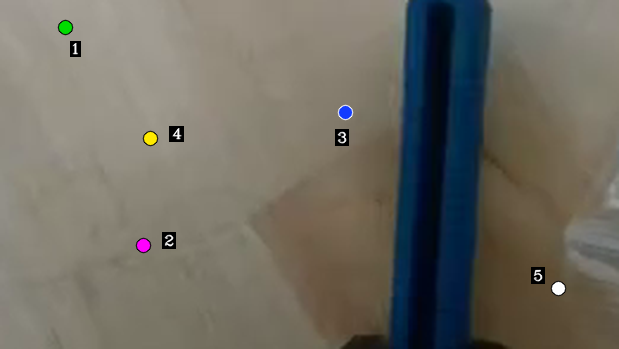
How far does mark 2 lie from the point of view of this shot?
102 millimetres.
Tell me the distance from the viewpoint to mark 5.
94 millimetres.
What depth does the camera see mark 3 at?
97 millimetres.
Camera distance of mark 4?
101 millimetres.
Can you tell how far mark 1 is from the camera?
101 millimetres.
